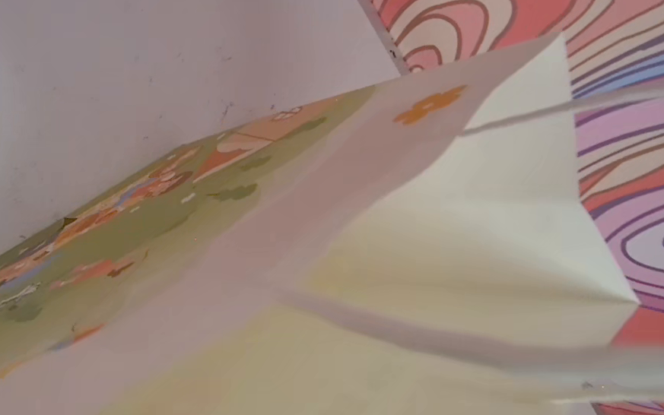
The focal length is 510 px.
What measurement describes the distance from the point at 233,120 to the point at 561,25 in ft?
1.019

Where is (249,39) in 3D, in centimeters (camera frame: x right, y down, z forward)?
(-7.4, -14.0, 45.7)

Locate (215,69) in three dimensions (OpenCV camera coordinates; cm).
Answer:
(-9.9, -11.0, 42.8)

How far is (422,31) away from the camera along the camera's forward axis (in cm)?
60.1

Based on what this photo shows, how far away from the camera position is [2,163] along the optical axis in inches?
11.70

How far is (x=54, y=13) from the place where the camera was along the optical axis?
33.2cm

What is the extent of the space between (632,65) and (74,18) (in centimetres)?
48.2

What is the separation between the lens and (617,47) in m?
0.545

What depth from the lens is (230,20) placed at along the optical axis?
0.444m

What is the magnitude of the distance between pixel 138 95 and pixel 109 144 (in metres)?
0.046

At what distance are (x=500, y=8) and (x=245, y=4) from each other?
247 mm

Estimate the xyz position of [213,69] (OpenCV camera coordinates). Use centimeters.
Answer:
(-10.0, -11.0, 42.6)

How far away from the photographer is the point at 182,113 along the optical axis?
1.315ft

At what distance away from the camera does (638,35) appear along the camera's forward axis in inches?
20.96

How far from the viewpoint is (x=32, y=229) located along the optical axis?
308mm

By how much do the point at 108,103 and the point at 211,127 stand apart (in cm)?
9.2

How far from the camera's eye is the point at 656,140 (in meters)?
0.585

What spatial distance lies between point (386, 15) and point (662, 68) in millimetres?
239
